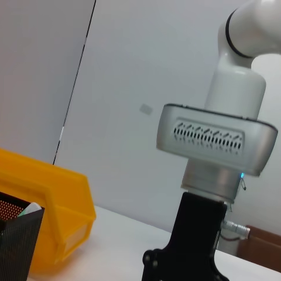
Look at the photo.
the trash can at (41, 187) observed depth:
44.5 centimetres
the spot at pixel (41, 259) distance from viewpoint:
45.3 centimetres
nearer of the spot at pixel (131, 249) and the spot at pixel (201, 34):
The spot at pixel (131, 249)
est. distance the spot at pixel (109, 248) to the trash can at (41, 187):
23.2 centimetres
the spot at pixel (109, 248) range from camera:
62.4 centimetres
